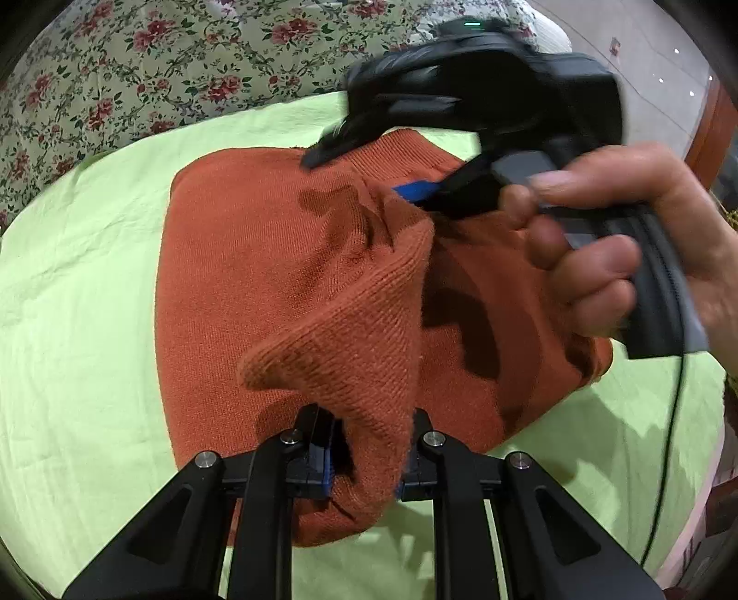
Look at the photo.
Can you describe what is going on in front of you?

An orange knit garment lies on a light green surface, and my gripper's jaws are around part of it. A person's hand on the right holds a black handheld gripper device with a cable over the garment. Behind it is a floral-patterned fabric, with a pale tiled floor in the far corner.

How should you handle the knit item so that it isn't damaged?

I should grip the fabric softly and move it slowly, so the knit doesn't stretch or snag.

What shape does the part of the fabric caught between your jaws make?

It is bunched up into a raised fold that sticks out to a blunt point on the left.

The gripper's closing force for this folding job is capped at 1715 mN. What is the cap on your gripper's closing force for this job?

The closing force is capped at 1715 mN.

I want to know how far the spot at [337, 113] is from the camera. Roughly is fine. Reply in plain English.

The z-distance from the camera to the spot at [337, 113] is 13 in.

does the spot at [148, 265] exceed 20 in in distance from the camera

Nope.

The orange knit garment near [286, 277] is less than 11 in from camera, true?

Yep.

